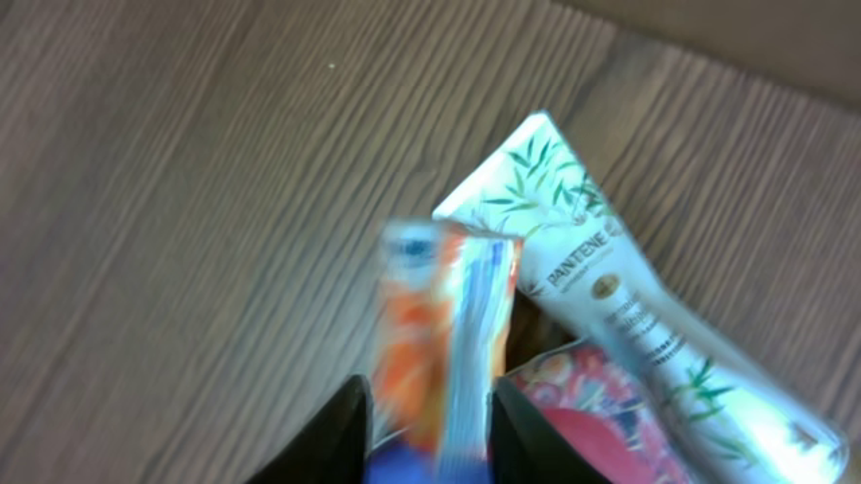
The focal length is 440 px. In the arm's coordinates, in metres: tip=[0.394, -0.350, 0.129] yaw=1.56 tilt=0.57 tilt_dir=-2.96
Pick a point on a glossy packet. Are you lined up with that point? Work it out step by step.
Glossy packet: at (760, 441)
Where the gripper would land: (457, 340)
Offset right in the image ≈ 0.114 m
Offset up in the image ≈ -0.029 m
Image right, in the arm's axes = (cos(yaw), sin(yaw)) = (cos(1.56), sin(1.56)) = (0.011, 1.000)
Image up, in the arm's axes = (-sin(yaw), cos(yaw)) = (-1.000, 0.011)
Move = offset right * image right + offset up * image up = 0.114 * (0.011, 1.000) + (-0.029) * (-1.000, 0.011) = (0.030, 0.114) m
Target = tip + move = (0.394, -0.350) + (0.030, 0.114) = (0.424, -0.236) m
Length of the move = sqrt(0.030^2 + 0.114^2) = 0.118 m
Lined up (within 0.02 m)? 0.118 >= 0.02, so no
